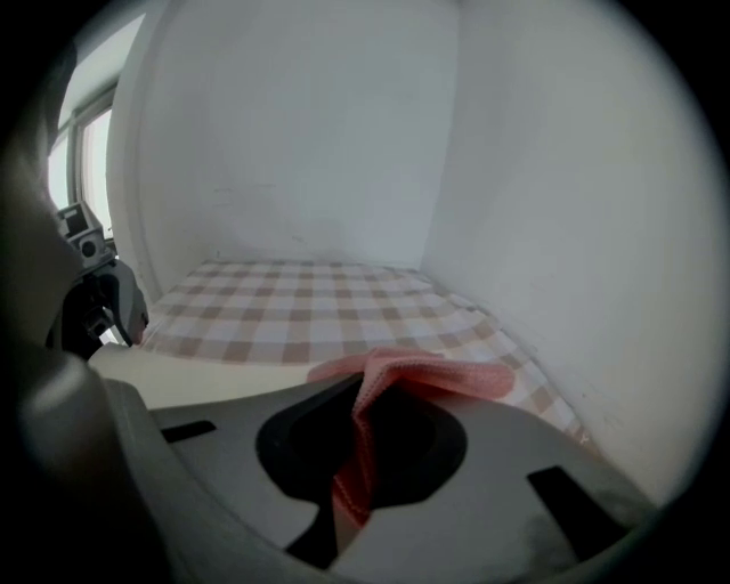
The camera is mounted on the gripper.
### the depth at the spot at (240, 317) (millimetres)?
228

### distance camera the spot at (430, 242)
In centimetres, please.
53.0

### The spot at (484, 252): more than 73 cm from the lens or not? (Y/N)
N.

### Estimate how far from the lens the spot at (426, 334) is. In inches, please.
10.3

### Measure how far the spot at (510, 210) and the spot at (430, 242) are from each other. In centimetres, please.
27.5

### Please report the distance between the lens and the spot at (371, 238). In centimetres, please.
51.1

